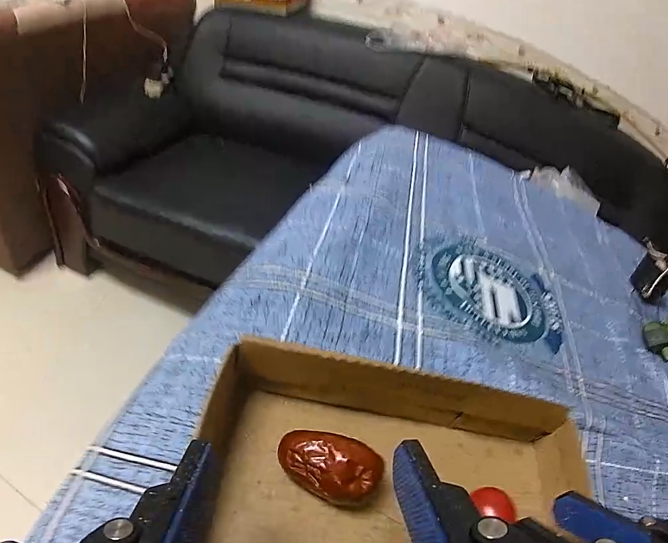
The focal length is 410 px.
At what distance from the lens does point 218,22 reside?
1215mm

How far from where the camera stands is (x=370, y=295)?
0.957ft

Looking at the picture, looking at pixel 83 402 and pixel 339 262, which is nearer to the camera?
pixel 339 262

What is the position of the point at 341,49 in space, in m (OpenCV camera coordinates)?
(0.034, -0.710, 1.156)

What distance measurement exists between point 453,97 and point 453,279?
39.40 inches

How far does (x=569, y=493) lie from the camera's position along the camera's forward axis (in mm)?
144

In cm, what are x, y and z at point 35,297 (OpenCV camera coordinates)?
(-100.3, 4.5, 110.9)

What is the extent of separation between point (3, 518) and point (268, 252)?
982 millimetres

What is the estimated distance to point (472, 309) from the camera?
12.38 inches

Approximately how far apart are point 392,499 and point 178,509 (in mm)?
130

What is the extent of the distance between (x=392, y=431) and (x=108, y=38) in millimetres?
1418

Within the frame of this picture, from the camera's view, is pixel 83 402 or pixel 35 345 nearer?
pixel 83 402

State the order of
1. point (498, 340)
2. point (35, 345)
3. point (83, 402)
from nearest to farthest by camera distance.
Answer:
point (498, 340)
point (83, 402)
point (35, 345)

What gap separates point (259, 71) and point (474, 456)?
1333mm

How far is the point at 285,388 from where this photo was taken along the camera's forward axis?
19.9cm

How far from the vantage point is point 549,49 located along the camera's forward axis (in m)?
1.138

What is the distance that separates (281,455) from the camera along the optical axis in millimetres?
164

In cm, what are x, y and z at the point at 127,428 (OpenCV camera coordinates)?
(-10.4, 7.5, 17.4)

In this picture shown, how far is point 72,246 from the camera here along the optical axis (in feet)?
3.794

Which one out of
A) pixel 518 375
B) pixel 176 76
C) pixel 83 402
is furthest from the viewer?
pixel 176 76

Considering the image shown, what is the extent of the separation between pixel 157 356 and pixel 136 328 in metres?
0.130

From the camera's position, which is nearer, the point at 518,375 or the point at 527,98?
the point at 518,375

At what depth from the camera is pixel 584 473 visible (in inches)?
6.97
